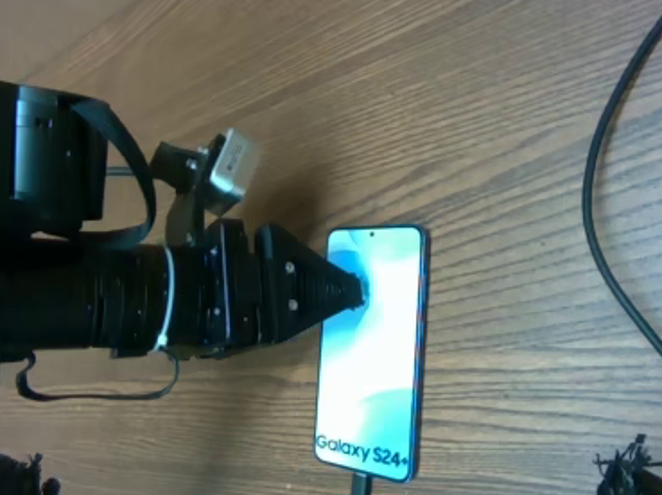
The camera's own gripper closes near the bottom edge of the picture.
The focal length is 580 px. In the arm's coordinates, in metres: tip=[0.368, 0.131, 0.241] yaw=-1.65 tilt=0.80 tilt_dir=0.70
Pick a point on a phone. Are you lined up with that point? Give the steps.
Phone: at (368, 411)
Going straight down, the gripper lands at: (606, 388)
Gap right in the picture ~ -0.139 m
Gap up in the picture ~ -0.022 m
Picture right, in the arm's axes = (cos(yaw), sin(yaw)) = (cos(-1.65), sin(-1.65)) = (-0.079, -0.997)
Picture up, in the arm's axes = (-sin(yaw), cos(yaw)) = (0.997, -0.079)
Move = gap right * picture right + gap up * picture up = -0.139 * (-0.079, -0.997) + (-0.022) * (0.997, -0.079) = (-0.011, 0.140) m
Target = tip + move = (0.368, 0.131) + (-0.011, 0.140) = (0.357, 0.271) m
Distance to move = sqrt((-0.011)**2 + 0.140**2) = 0.140 m
Lined up (within 0.02 m)? 0.140 >= 0.02, so no
